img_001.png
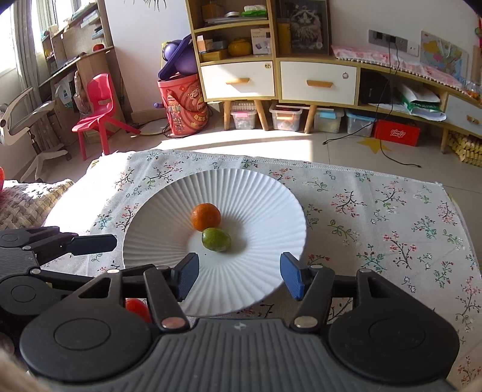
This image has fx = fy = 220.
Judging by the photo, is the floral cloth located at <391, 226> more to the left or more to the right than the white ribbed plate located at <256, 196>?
Right.
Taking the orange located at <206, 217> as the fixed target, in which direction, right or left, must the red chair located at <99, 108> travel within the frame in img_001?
Right.
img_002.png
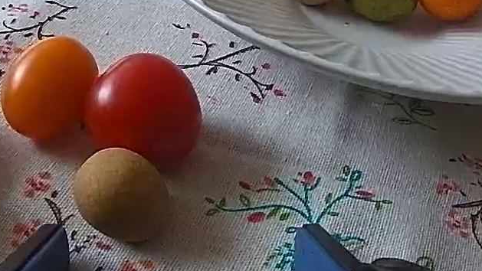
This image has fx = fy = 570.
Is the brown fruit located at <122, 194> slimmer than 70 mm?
Yes.
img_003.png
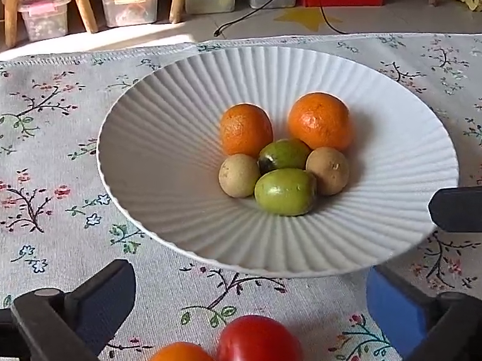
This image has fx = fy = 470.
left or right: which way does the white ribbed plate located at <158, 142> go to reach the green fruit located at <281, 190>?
Right.
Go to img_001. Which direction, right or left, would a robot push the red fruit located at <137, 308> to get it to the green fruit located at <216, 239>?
Right.
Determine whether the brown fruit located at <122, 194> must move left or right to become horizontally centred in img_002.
Right.
